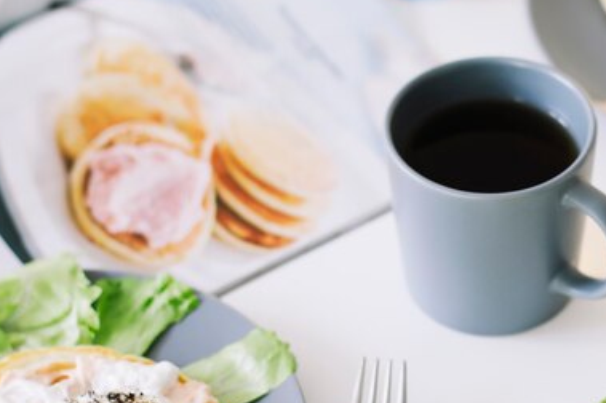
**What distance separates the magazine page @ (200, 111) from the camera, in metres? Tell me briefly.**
In camera coordinates, the magazine page @ (200, 111) has a depth of 0.969 metres.

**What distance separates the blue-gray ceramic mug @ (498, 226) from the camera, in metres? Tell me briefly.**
In camera coordinates, the blue-gray ceramic mug @ (498, 226) has a depth of 0.809 metres.

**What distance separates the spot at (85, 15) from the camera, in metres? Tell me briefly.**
In camera coordinates, the spot at (85, 15) has a depth of 1.006 metres.

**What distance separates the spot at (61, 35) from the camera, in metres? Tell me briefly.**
In camera coordinates, the spot at (61, 35) has a depth of 0.994 metres.

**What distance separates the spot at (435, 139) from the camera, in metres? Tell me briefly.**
In camera coordinates, the spot at (435, 139) has a depth of 0.851 metres.

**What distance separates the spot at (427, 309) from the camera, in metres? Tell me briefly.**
In camera coordinates, the spot at (427, 309) has a depth of 0.868 metres.

